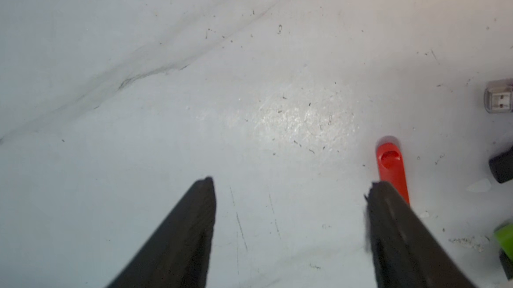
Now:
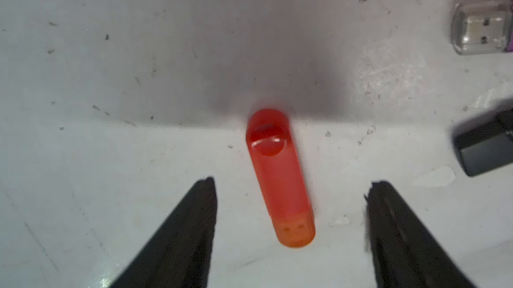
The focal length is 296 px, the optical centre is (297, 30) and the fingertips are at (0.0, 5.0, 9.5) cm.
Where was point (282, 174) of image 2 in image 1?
[396, 180]
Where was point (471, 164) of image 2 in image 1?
[500, 175]
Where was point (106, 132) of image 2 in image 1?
[297, 156]
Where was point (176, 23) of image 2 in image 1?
[345, 97]
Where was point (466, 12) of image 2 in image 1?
[491, 92]
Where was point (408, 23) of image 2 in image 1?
[461, 96]
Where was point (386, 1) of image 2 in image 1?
[450, 86]
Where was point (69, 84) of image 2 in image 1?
[284, 129]
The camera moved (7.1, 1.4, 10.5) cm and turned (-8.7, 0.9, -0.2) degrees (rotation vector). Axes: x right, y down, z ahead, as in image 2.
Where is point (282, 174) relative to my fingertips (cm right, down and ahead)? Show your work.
Match in image 1: (396, 180)
Lens distortion: small
With the camera's turn undone = (396, 180) rotated by (8.7, -0.9, 0.2) degrees = (385, 127)
Shift in x = 385 - 282 = 103 px
Pixels from centre = 385 - 297 = 88 px
Depth = (focal length * move right - pixels from centre * move ahead) / shift = (296 * 7.1 - 88 * 10.5) / 103 = (2101.6 - 924) / 103 = 1177.6 / 103 = 11.4 cm
Right of the camera ≈ -0.6 cm
Down from the camera ≈ 5.2 cm
Offset = (right, down, depth) - fingertips = (-0.6, 5.2, 11.4) - (0.0, 5.0, 9.5) = (-0.6, 0.2, 1.9) cm
Is that point where the fingertips would close? no
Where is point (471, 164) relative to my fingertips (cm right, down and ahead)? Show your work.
Match in image 1: (500, 175)
Lens distortion: small, but non-square pixels can throw off triangulation
Estimated depth ≈ 11.5 cm
Right of the camera ≈ 6.8 cm
Down from the camera ≈ 4.9 cm
Offset = (right, down, depth) - fingertips = (6.8, 4.9, 11.5) - (0.0, 5.0, 9.5) = (6.8, -0.1, 2.0) cm
Is that point where the fingertips would close? no
